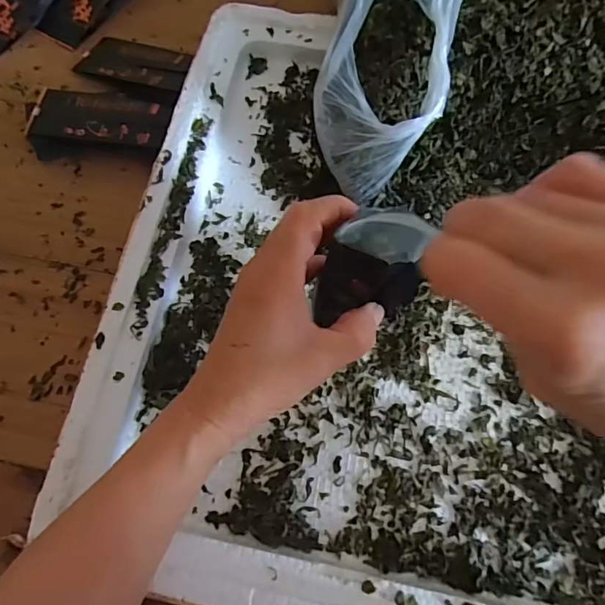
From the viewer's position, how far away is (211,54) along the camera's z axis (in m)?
0.407

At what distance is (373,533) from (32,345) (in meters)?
0.275

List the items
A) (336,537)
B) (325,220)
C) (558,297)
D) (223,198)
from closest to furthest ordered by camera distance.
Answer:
1. (558,297)
2. (325,220)
3. (336,537)
4. (223,198)

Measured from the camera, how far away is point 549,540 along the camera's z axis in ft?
1.045

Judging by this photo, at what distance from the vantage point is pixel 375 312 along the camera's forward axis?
0.276m

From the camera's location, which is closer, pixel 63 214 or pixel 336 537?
pixel 336 537

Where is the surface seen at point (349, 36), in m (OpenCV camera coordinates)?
(0.032, -0.183, 0.331)

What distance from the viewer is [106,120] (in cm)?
40.8

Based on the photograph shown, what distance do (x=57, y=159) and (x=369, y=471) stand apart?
0.360 m

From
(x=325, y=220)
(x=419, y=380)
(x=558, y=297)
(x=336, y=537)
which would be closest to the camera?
(x=558, y=297)

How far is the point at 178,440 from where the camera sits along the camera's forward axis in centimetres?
25.0

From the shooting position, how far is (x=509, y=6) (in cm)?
34.3

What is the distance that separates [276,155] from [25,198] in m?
0.219

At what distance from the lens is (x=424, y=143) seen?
1.214ft

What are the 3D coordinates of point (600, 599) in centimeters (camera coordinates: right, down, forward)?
(17.3, 17.2, 30.9)

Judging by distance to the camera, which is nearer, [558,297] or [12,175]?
[558,297]

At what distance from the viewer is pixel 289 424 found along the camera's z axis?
0.339 metres

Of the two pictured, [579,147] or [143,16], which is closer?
[579,147]

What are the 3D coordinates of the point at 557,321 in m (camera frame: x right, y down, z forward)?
(0.071, 0.005, 0.142)

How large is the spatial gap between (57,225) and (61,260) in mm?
34

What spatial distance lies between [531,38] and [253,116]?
0.219 meters

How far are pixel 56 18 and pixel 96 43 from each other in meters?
0.052

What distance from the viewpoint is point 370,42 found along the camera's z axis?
0.356 meters
